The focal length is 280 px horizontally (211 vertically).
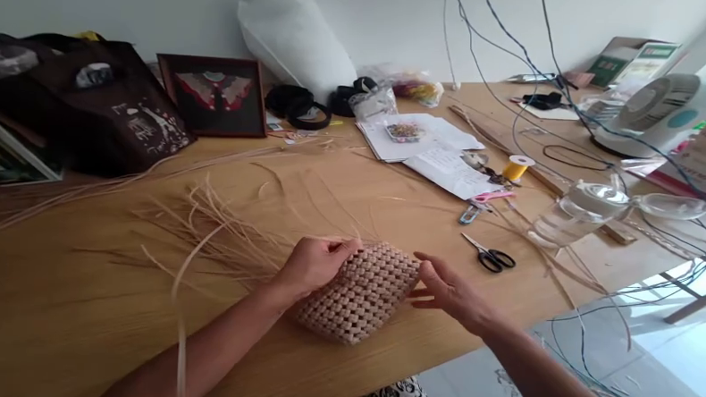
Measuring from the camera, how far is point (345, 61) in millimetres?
1069

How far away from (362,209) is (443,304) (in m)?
0.324

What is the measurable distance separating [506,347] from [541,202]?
52.2cm

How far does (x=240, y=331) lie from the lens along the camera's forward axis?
0.243 meters

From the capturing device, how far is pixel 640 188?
0.772 metres

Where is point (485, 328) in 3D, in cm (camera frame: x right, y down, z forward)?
(13.3, 17.1, 25.7)

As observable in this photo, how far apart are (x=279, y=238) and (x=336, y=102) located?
0.723 metres

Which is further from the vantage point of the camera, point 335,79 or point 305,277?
point 335,79

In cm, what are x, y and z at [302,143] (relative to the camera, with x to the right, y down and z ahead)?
(-13.1, -18.7, 76.4)

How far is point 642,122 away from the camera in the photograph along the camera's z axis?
862 millimetres

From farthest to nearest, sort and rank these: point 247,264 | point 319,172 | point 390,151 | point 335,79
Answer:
point 335,79 > point 390,151 > point 319,172 > point 247,264

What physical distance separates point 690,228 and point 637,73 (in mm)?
1564

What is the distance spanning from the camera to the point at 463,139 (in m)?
0.859

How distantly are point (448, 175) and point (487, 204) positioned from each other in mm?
131

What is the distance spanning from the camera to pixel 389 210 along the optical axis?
1.880ft

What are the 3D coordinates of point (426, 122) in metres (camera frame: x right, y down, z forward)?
(0.238, -0.321, 0.951)

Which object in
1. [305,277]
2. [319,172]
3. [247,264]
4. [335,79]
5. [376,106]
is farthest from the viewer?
[335,79]

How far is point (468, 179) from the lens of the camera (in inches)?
27.01

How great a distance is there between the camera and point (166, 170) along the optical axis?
23.73 inches

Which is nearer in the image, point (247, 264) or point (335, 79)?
point (247, 264)

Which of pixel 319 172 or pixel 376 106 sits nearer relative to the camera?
pixel 319 172

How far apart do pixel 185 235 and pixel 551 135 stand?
45.83 inches

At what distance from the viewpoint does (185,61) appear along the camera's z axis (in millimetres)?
722
